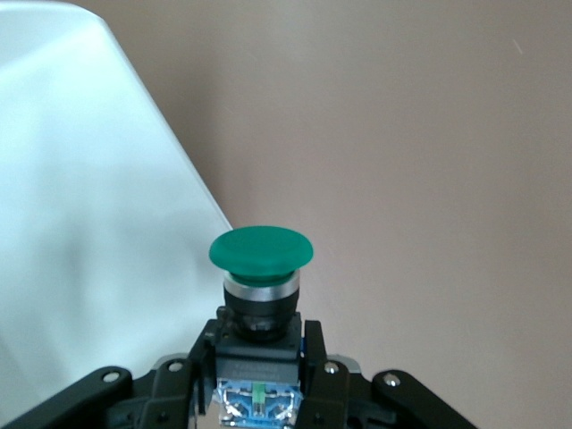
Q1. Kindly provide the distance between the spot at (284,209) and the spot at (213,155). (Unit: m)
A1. 0.089 m

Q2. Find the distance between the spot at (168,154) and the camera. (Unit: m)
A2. 0.287 m

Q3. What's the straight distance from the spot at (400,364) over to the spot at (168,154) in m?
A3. 0.299 m

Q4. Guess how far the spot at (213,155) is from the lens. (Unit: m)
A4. 0.341 m

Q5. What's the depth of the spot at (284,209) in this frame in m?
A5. 0.345 m

